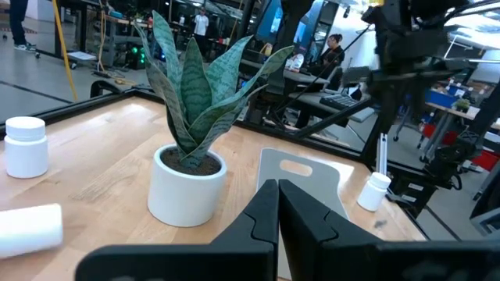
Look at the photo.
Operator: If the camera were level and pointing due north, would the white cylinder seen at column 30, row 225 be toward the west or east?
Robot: west
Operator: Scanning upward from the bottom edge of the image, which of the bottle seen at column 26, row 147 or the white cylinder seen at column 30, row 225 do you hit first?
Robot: the white cylinder
